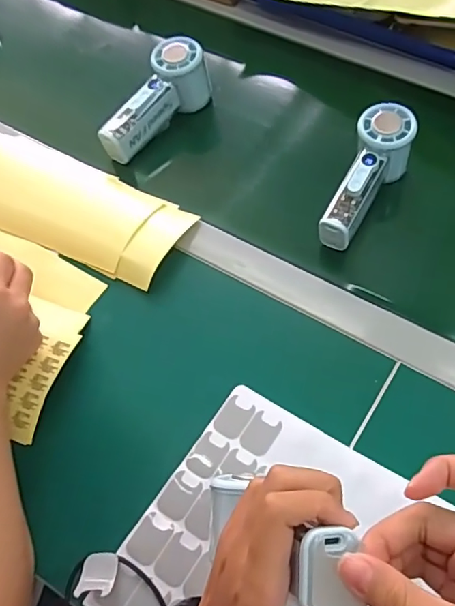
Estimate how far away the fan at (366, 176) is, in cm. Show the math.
Opposite edges: (397, 103), (339, 251)
True size: about 16.3 cm
Size in pixels = sqrt((397 - 339)^2 + (251 - 103)^2) = 159 px
Focal length: about 510 px
Depth = focal length * true size / size in pixels = 510 * 16.3 / 159 = 52.3 cm
